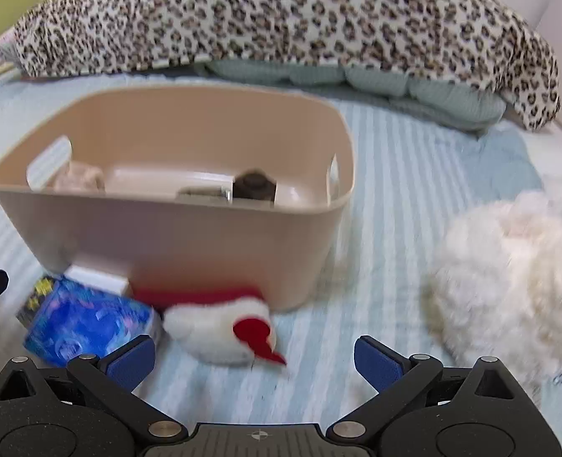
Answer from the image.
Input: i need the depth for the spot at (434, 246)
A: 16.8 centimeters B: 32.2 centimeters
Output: B
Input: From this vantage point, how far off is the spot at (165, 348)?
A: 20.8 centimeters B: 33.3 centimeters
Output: A
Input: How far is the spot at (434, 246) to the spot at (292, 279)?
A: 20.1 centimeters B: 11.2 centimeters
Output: A
